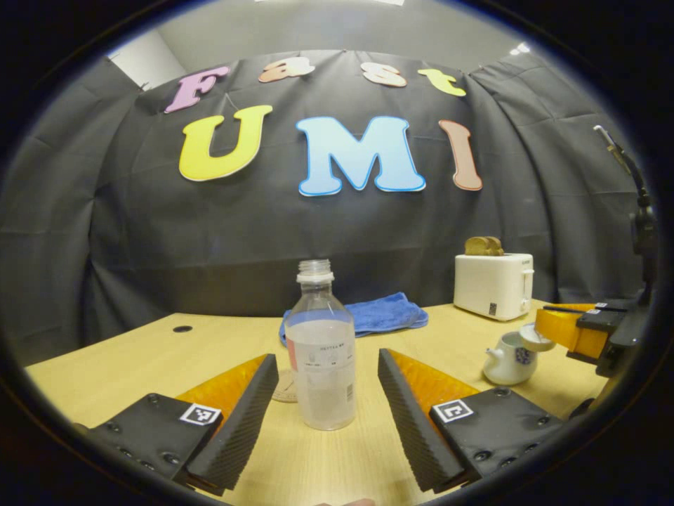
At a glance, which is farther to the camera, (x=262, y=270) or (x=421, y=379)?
(x=262, y=270)

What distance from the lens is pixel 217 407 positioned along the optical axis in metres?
0.066

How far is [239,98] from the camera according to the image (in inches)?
22.73

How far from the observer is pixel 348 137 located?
590 millimetres

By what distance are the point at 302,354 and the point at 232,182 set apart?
1.946 feet

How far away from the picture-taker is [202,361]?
0.320 meters

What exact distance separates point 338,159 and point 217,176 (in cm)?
36.0

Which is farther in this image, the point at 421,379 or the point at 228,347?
the point at 228,347

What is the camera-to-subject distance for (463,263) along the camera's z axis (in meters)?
0.553

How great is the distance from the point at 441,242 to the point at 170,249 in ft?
2.736

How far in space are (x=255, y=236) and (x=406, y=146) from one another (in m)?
0.550

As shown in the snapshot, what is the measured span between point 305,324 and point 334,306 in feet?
0.098

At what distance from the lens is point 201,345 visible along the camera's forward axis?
39.1 cm

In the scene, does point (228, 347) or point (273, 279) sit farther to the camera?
point (273, 279)

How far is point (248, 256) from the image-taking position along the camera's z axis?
580 millimetres

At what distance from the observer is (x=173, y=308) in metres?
0.585

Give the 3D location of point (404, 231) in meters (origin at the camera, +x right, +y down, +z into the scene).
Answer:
(0.189, -0.069, 0.608)

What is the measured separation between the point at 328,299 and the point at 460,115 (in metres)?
0.971

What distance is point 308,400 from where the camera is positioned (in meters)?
0.168

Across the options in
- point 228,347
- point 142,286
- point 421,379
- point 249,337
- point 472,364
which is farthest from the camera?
point 142,286

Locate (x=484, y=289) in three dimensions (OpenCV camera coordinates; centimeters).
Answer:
(36.7, 10.0, 46.0)

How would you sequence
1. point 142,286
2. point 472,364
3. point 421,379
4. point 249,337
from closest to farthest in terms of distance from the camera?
1. point 421,379
2. point 472,364
3. point 249,337
4. point 142,286

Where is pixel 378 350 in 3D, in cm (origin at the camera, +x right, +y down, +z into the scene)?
(8.1, 20.9, 38.4)
